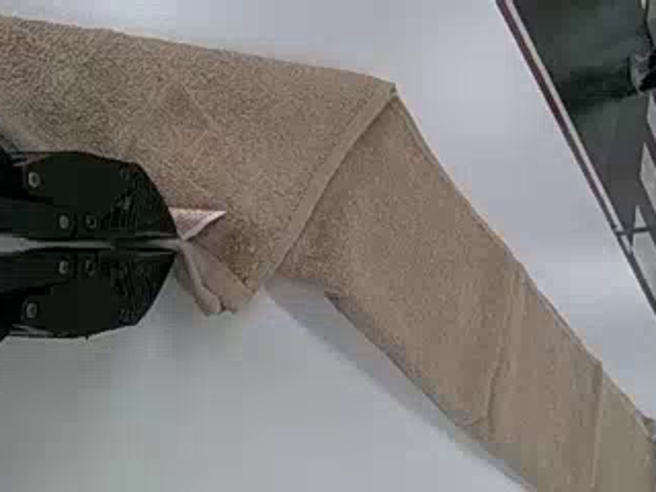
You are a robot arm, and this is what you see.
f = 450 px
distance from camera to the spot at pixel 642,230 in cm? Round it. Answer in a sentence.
The photo places the spot at pixel 642,230 at a depth of 338 centimeters.
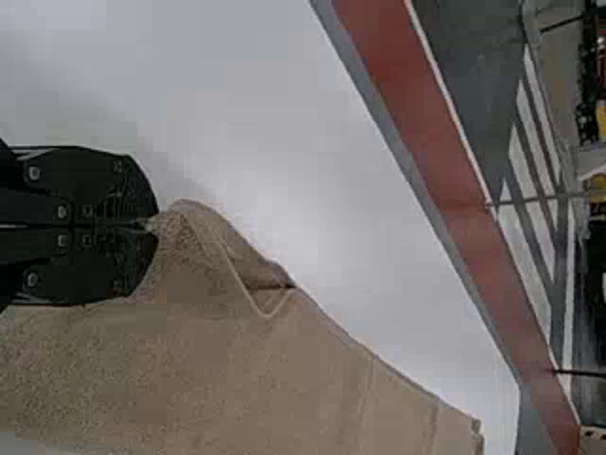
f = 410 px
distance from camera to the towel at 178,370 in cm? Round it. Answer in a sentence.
The photo places the towel at 178,370 at a depth of 29 centimeters.
